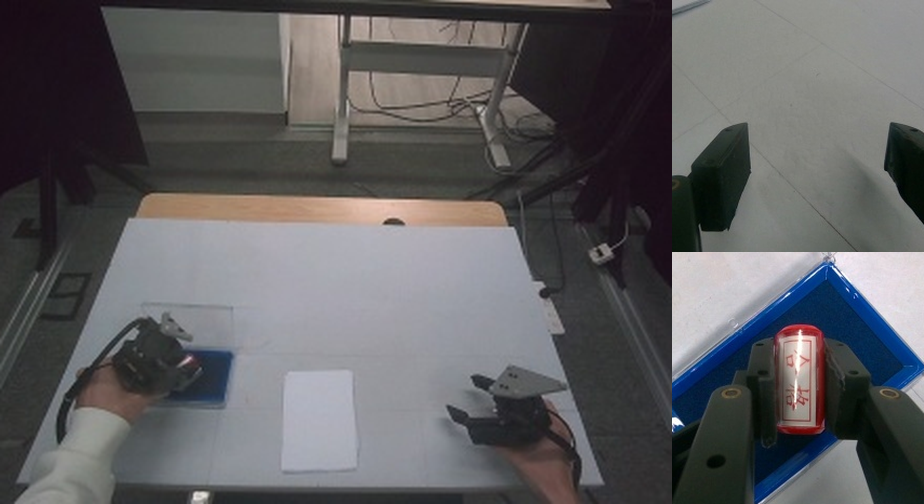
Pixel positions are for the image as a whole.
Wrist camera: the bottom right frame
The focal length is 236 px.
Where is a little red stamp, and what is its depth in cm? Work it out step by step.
Pixel: (800, 382)
Edges: (799, 325), (799, 434)
Span in pixels = 434 − 325 = 109 px
Physical span ≈ 4.8 cm
Depth = focal length × physical span ÷ span in pixels = 236 × 4.8 ÷ 109 = 10.4 cm
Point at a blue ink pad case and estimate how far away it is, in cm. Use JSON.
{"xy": [855, 332], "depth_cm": 13.1}
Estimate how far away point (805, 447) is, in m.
0.13
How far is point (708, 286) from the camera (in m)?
0.16
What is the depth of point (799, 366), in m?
0.10
